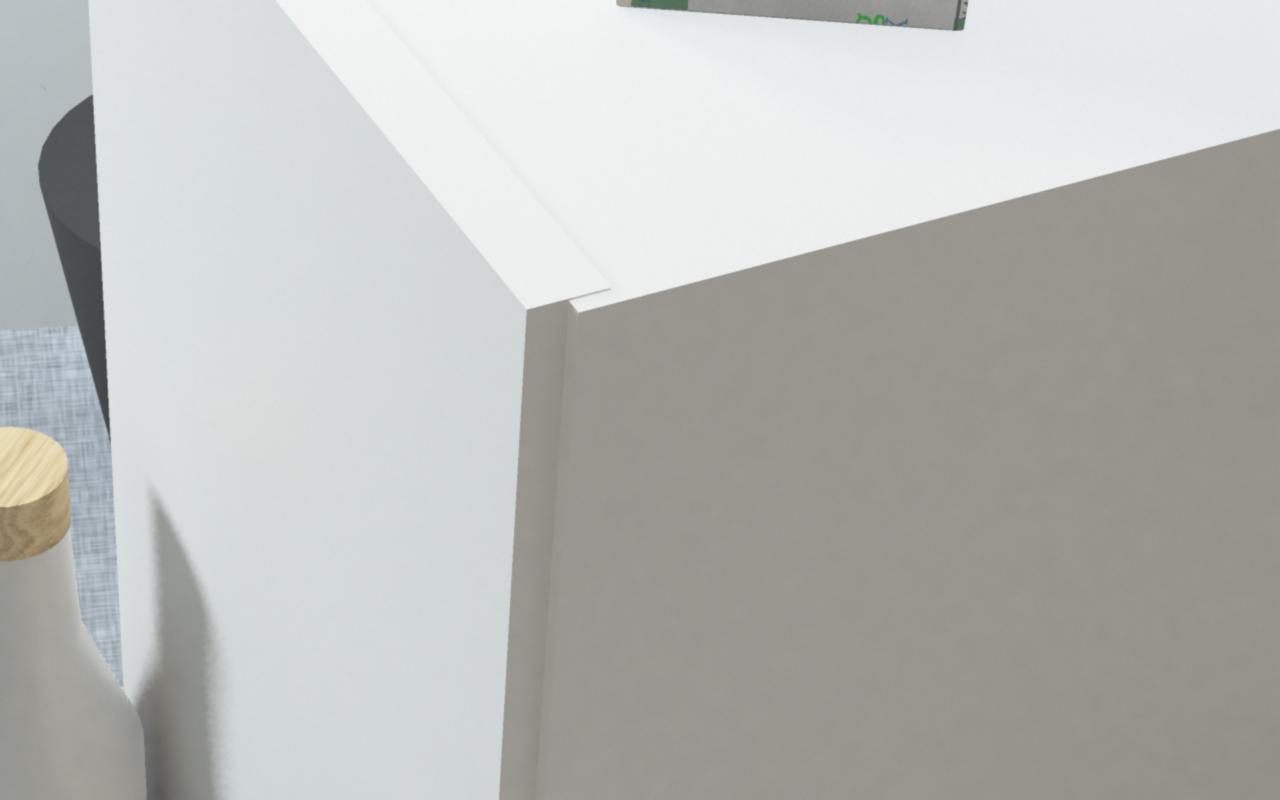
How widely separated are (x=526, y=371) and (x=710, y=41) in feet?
0.310

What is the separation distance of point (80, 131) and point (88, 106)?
16mm

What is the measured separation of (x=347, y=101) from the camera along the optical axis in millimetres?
544

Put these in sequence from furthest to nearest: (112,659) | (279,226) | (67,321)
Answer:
(67,321), (112,659), (279,226)

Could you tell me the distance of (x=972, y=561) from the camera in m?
0.587

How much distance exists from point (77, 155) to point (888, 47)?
51.1 cm

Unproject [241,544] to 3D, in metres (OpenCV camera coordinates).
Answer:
(-0.089, 0.032, 0.674)

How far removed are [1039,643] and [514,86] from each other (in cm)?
16.3

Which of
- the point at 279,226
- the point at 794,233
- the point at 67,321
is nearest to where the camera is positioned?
the point at 794,233

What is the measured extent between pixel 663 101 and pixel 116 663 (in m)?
0.505

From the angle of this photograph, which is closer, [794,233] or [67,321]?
[794,233]

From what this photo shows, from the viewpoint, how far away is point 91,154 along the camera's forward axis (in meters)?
1.021

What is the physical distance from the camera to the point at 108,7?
663 mm

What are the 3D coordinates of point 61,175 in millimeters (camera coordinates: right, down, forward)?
(-194, -75, 1010)

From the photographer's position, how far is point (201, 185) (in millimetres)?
635

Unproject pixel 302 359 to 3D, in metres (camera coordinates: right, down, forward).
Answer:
(-0.068, -0.008, 0.604)

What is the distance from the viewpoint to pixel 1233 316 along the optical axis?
22.88 inches

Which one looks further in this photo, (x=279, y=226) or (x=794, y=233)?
(x=279, y=226)

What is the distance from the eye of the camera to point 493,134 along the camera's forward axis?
53.5cm

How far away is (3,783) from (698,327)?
0.309m

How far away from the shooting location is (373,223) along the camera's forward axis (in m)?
0.548

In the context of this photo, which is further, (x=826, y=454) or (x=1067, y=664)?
(x=1067, y=664)

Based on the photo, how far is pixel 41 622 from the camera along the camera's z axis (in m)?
0.732
